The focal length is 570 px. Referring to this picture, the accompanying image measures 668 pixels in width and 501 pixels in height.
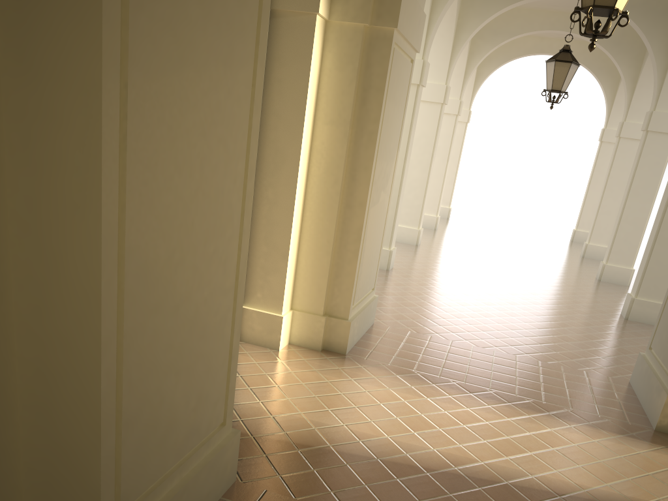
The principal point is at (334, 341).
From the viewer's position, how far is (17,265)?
2412mm

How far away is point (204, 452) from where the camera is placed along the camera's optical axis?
145 inches

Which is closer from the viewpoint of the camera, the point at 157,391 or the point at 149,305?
the point at 149,305

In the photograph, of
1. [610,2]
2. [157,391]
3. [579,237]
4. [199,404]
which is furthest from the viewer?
[579,237]

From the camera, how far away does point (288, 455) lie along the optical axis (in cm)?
465

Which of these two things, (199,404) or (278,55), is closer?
(199,404)

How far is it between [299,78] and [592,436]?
471cm

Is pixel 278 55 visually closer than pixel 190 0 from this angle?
No

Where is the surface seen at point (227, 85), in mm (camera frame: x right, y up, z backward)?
(-540, 1306, -2909)

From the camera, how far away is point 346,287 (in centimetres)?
677

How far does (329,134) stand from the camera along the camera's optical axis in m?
6.22

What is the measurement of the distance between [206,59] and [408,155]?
360 inches

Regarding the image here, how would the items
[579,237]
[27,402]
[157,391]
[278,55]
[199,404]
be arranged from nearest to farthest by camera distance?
1. [27,402]
2. [157,391]
3. [199,404]
4. [278,55]
5. [579,237]

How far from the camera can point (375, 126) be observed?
20.2 ft

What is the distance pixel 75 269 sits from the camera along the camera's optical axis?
2330 millimetres

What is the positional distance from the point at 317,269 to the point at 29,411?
4.40 metres

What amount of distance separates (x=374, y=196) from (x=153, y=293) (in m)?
4.45

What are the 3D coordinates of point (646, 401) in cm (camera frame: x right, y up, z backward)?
(364, -70, -667)

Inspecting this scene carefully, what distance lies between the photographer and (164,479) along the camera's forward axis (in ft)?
10.7

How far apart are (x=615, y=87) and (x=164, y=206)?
70.4 feet

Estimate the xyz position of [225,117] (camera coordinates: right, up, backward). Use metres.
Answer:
(-0.56, 1.16, -2.96)

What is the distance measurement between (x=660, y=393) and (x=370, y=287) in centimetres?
366

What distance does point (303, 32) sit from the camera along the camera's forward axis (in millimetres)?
5703
